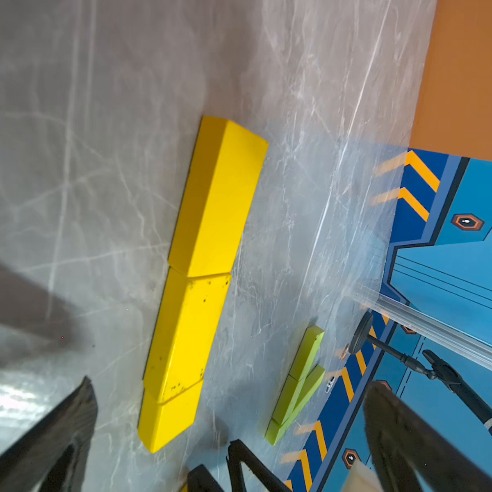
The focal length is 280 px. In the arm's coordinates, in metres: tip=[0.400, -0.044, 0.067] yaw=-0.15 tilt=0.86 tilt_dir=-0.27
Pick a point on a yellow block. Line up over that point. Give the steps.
Yellow block: pixel (229, 154)
Where the gripper would land: (155, 327)
Offset right in the picture ≈ 0.039 m
Offset up in the picture ≈ 0.064 m
Picture right, in the arm's axes = (cos(yaw), sin(yaw)) = (cos(-0.15), sin(-0.15)) = (0.989, -0.149)
Picture up, in the arm's axes = (-sin(yaw), cos(yaw)) = (0.149, 0.989)
Move = offset right * picture right + offset up * picture up = 0.039 * (0.989, -0.149) + 0.064 * (0.149, 0.989) = (0.048, 0.057) m
New position = tip + move = (0.400, -0.044) + (0.048, 0.057) = (0.448, 0.013) m
Length of the move = sqrt(0.048^2 + 0.057^2) = 0.075 m
Lined up before moving (within 0.02 m)? 0.075 >= 0.02, so no
